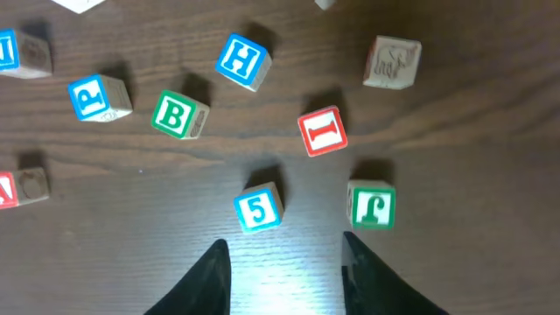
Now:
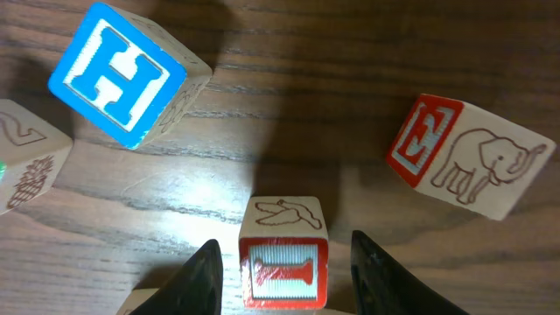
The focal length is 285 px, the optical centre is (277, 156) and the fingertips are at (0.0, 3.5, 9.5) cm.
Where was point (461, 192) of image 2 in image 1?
[389, 73]
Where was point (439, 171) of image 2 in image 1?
[376, 65]
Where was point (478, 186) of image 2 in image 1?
[396, 69]
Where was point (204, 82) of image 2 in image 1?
[270, 65]
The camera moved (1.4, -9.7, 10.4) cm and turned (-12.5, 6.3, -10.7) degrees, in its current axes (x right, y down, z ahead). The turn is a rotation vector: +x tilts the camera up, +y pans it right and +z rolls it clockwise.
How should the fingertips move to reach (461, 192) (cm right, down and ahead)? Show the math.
In image 1: (389, 73)
Lens distortion: small
Corrected for the turn = (389, 73) rotated by (12.5, -6.3, 10.7) degrees = (382, 27)
Disparity in y = 27 − 192 = -165 px
Pixels from centre = 27 − 156 = -129 px
Depth = (focal length × move down − pixels from centre × move ahead) / disparity = (285 × (-9.7) − (-129) × 10.4) / (-165) = (-2764.5 − (-1341.6)) / (-165) = -1422.9 / (-165) = 8.6 cm
Right of the camera = (x − centre x) × depth / focal length = (461 − 277) × 8.6 / 285 = 5.6 cm
Down from the camera = (y − centre y) × depth / focal length = (192 − 156) × 8.6 / 285 = 1.1 cm
Offset = (right, down, depth) − fingertips = (5.6, 1.1, 8.6) − (0.0, 3.5, 9.5) = (5.6, -2.4, -0.9) cm
Between the fingers? no
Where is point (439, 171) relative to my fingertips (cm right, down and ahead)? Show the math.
In image 1: (376, 65)
Lens distortion: small
Corrected for the turn = (376, 65) rotated by (12.5, -6.3, 10.7) degrees = (371, 15)
Disparity in y = 15 − 171 = -156 px
Pixels from centre = 15 − 156 = -141 px
Depth = (focal length × move down − pixels from centre × move ahead) / disparity = (285 × (-9.7) − (-141) × 10.4) / (-156) = (-2764.5 − (-1466.4)) / (-156) = -1298.1 / (-156) = 8.3 cm
Right of the camera = (x − centre x) × depth / focal length = (439 − 277) × 8.3 / 285 = 4.7 cm
Down from the camera = (y − centre y) × depth / focal length = (171 − 156) × 8.3 / 285 = 0.4 cm
Offset = (right, down, depth) − fingertips = (4.7, 0.4, 8.3) − (0.0, 3.5, 9.5) = (4.7, -3.1, -1.2) cm
Between the fingers? no
